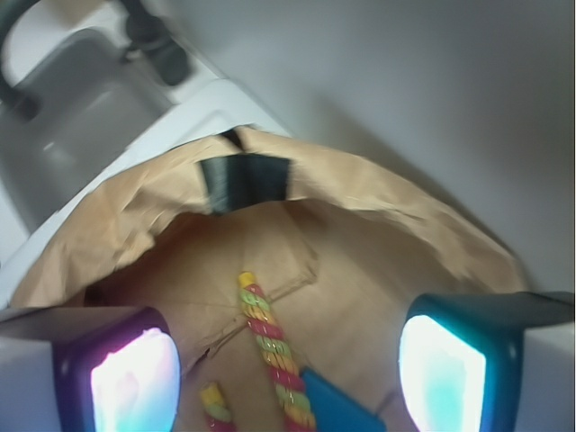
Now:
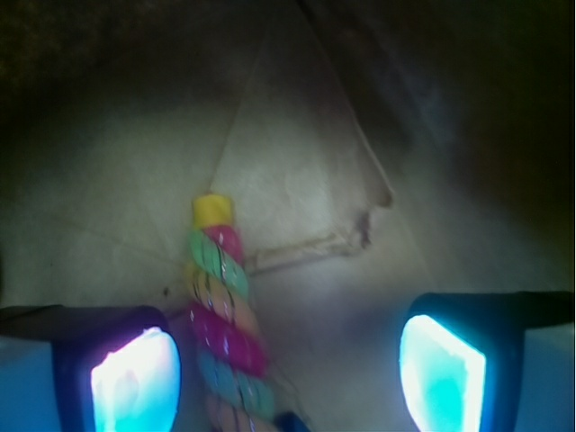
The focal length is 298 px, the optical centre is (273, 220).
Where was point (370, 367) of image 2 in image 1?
[336, 333]
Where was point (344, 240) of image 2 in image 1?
[306, 277]
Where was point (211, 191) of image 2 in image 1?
[243, 270]
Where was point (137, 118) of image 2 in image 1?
[202, 246]
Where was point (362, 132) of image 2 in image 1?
[301, 227]
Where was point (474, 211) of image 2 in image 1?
[362, 247]
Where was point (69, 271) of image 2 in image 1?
[187, 324]
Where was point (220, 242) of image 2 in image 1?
[253, 291]
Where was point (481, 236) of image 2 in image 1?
[369, 258]
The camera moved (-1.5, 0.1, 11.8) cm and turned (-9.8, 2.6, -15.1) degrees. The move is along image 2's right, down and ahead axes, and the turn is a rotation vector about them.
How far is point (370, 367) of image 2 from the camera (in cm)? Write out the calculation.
Match in image 1: (336, 333)
Lens distortion: small
With the camera's turn undone = (336, 333) rotated by (9.8, -2.6, 15.1) degrees = (296, 288)
Parallax in y = 288 - 367 = -79 px
Pixels from centre = 288 - 220 = 68 px
Depth = (focal length · move down - pixels from centre · move ahead) / parallax = (298 · 0.1 - 68 · 11.8) / (-79) = (29.8 - 802.4) / (-79) = -772.6 / (-79) = 9.8 cm
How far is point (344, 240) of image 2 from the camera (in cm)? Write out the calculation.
Match in image 1: (306, 277)
Lens distortion: small
With the camera's turn undone = (306, 277) rotated by (9.8, -2.6, 15.1) degrees = (283, 231)
Parallax in x = 283 - 344 = -61 px
Pixels from centre = 283 - 273 = 10 px
Depth = (focal length · move right - pixels from centre · move ahead) / parallax = (298 · (-1.5) - 10 · 11.8) / (-61) = (-447 - 118) / (-61) = -565 / (-61) = 9.3 cm
